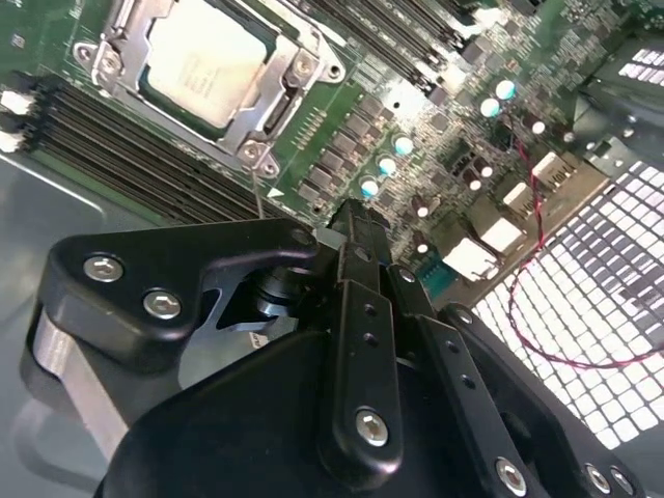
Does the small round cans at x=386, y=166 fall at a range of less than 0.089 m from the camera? no
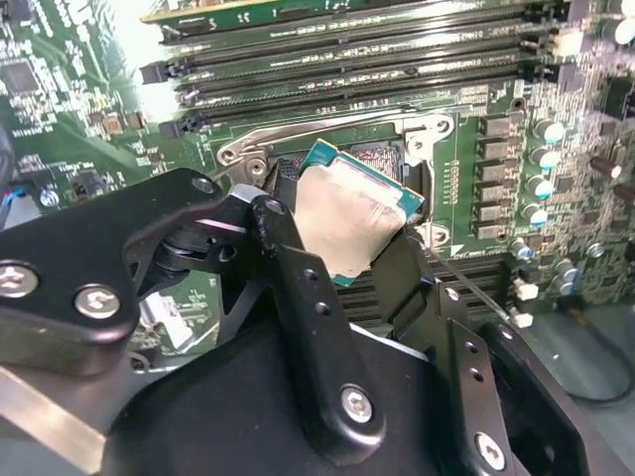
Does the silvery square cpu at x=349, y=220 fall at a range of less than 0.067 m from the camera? no
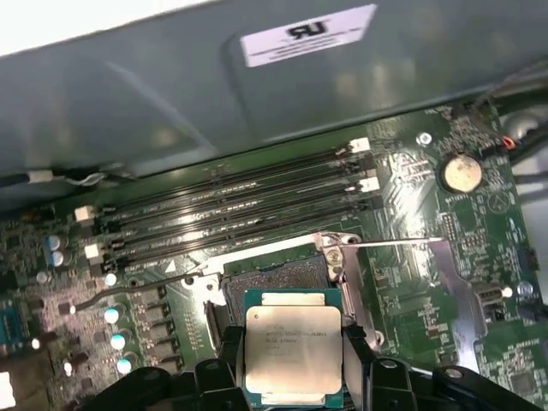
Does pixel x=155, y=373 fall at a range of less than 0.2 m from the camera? yes
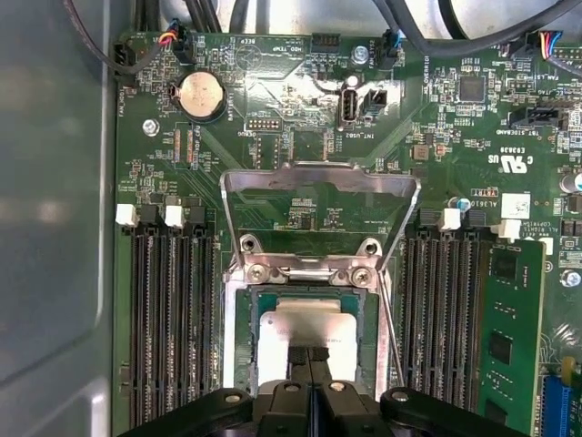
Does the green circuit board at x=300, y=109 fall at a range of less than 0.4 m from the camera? yes
